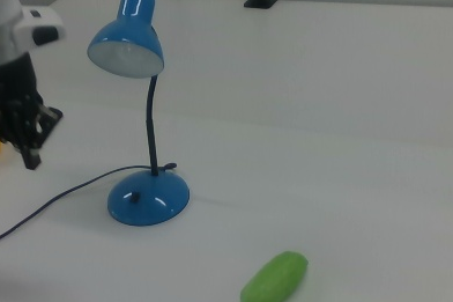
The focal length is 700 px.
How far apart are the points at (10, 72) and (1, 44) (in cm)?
4.2
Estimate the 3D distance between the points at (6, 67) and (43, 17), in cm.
7.6
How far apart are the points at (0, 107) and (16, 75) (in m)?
0.07
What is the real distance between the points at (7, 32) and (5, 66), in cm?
4.9
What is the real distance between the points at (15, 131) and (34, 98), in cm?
6.6
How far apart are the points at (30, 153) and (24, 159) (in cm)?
1.3
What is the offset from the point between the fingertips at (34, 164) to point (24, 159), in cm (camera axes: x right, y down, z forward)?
-0.9, -0.8, -1.8
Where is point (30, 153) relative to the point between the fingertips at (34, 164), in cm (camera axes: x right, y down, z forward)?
0.0, -1.6, -2.3
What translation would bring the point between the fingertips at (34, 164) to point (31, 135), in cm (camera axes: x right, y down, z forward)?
0.3, -4.0, -3.1
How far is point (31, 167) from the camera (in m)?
0.97
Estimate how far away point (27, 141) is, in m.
0.94
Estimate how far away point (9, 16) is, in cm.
82.9
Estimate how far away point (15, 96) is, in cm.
87.4
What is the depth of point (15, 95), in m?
0.87
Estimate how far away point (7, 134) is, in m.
0.94
